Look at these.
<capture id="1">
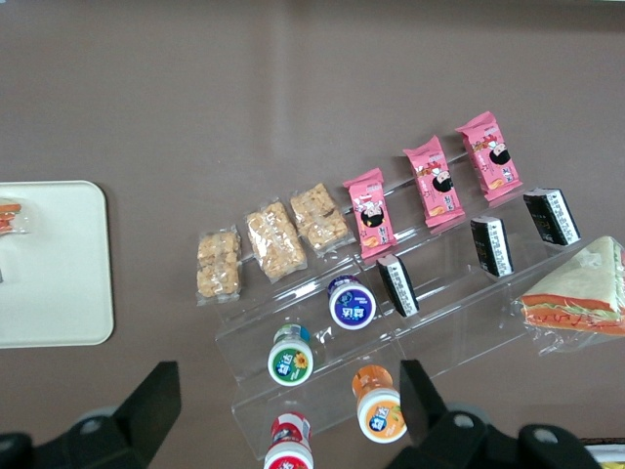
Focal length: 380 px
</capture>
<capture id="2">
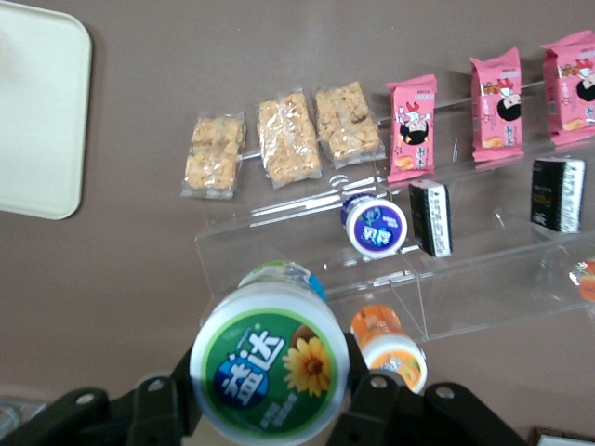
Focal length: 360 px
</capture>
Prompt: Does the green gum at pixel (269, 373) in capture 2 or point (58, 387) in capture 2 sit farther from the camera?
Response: Of the pair the green gum at pixel (269, 373) in capture 2 and point (58, 387) in capture 2, the one farther out is point (58, 387) in capture 2.

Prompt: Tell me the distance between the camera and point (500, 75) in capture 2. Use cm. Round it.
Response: The camera depth at point (500, 75) in capture 2 is 41 centimetres.

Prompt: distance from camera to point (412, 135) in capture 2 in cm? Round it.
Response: The range from the camera to point (412, 135) in capture 2 is 42 centimetres.

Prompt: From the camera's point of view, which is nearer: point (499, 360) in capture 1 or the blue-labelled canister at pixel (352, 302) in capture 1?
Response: Weighing point (499, 360) in capture 1 against the blue-labelled canister at pixel (352, 302) in capture 1 for camera distance, the nearer is the blue-labelled canister at pixel (352, 302) in capture 1.

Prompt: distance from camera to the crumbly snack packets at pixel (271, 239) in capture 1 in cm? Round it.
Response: The camera is separated from the crumbly snack packets at pixel (271, 239) in capture 1 by 58 centimetres.

